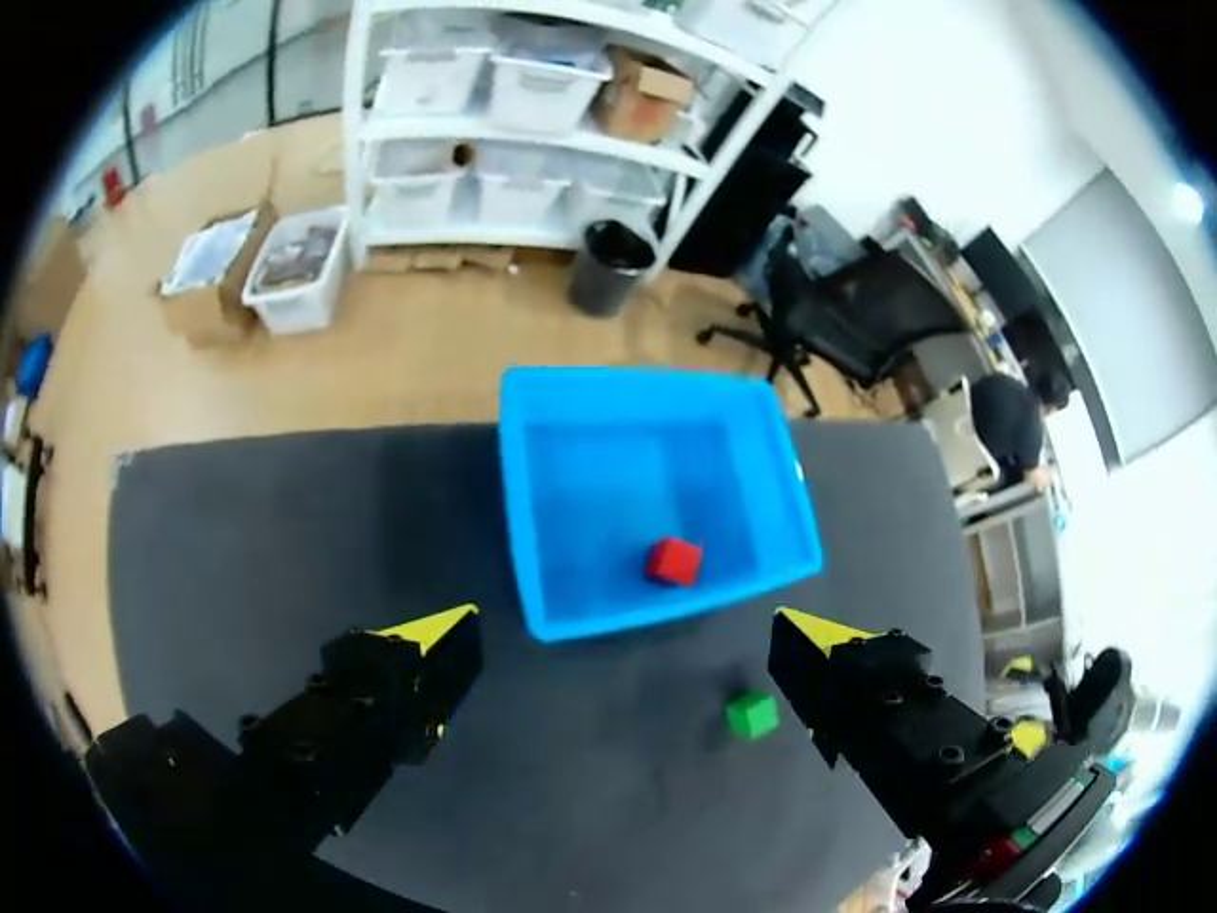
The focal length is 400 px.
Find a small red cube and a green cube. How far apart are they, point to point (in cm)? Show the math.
Small red cube: at (674, 562), depth: about 28.7 cm
Green cube: at (753, 712), depth: about 26.5 cm
Offset in the image plane: about 14.3 cm
Depth offset = 28.7 - 26.5 = 2.2 cm
Straight-line distance = sqrt(offset in the image plane^2 + depth offset^2) = sqrt(14.3^2 + 2.2^2) = 14.5 cm
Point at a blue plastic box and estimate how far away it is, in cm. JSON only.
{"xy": [622, 457], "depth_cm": 33.2}
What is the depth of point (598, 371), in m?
0.269
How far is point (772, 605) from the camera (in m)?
0.339
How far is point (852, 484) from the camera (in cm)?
44.4
